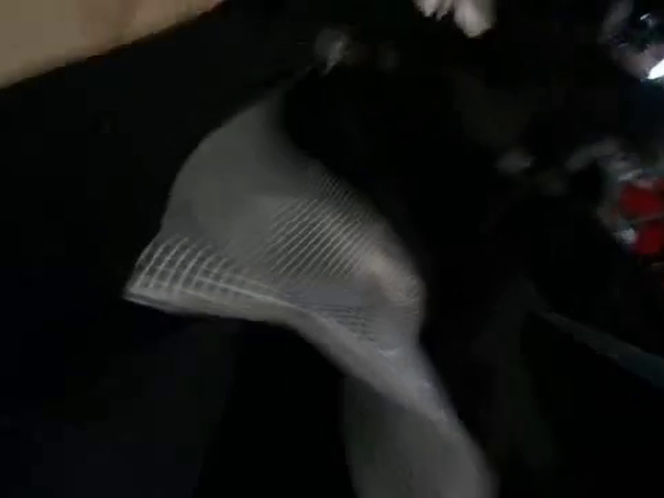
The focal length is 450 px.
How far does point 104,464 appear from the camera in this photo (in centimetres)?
5.5

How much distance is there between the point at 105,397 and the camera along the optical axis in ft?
0.21

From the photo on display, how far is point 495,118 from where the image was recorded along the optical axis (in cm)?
20.6

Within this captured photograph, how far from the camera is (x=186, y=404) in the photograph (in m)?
0.08

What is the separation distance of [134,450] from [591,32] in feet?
0.80

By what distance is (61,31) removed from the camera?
7.95 inches

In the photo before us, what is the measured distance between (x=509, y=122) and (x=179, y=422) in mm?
192

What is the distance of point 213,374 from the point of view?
89 mm

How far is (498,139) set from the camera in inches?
8.23

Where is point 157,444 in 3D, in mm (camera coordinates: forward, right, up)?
(68, -26, -30)

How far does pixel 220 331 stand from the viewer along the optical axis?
0.09 meters

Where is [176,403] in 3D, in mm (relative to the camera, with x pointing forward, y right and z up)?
(74, -26, -25)

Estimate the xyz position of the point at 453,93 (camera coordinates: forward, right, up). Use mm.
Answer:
(203, 55, 70)

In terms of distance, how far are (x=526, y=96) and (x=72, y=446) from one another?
220 mm

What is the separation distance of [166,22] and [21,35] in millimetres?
76

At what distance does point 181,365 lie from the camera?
0.249 ft
